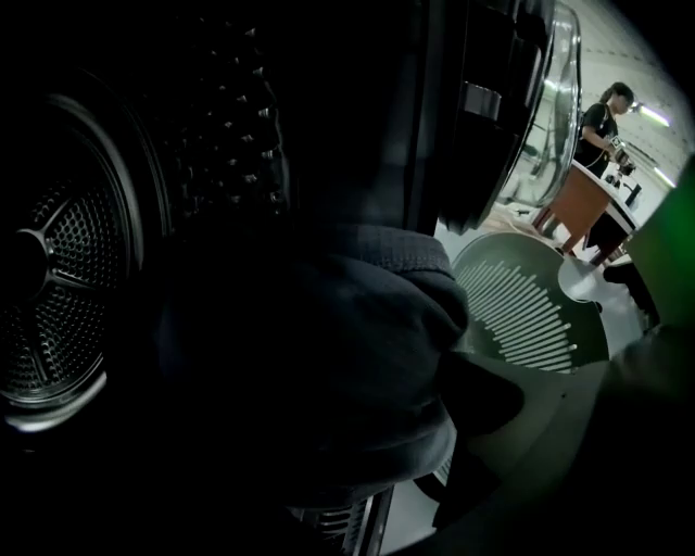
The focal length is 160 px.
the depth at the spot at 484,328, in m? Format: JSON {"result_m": 0.353}
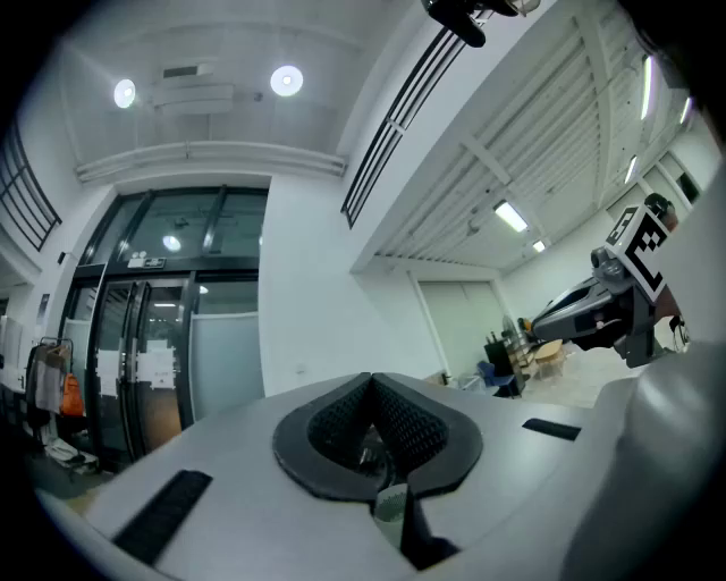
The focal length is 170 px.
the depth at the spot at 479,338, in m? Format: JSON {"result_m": 3.338}
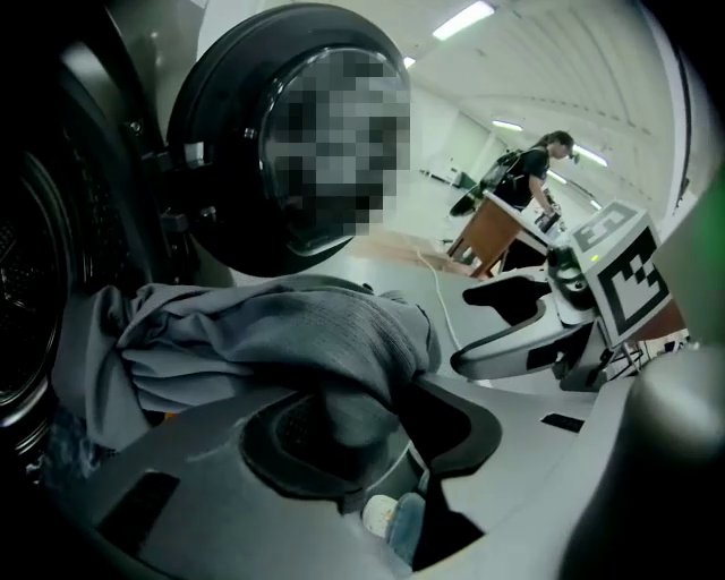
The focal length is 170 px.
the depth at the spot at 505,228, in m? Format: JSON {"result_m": 0.808}
